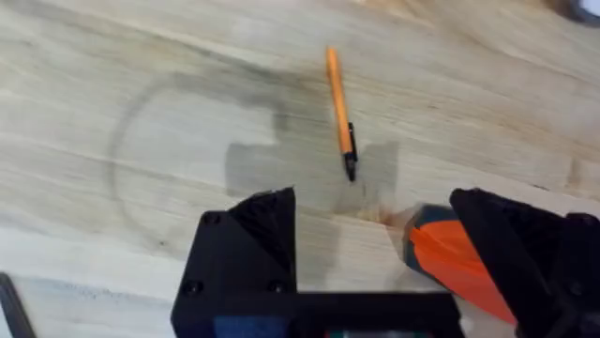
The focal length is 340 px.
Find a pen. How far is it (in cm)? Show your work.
Pixel: (334, 70)
Edges: (332, 48), (353, 181)
Span in pixels = √((353 - 332)² + (181 - 48)²) = 135 px
True span ≈ 14.5 cm
Depth = focal length · true span / span in pixels = 340 · 14.5 / 135 = 36.5 cm
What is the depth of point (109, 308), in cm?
37.1
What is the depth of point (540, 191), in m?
0.42
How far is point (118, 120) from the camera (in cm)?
34.8
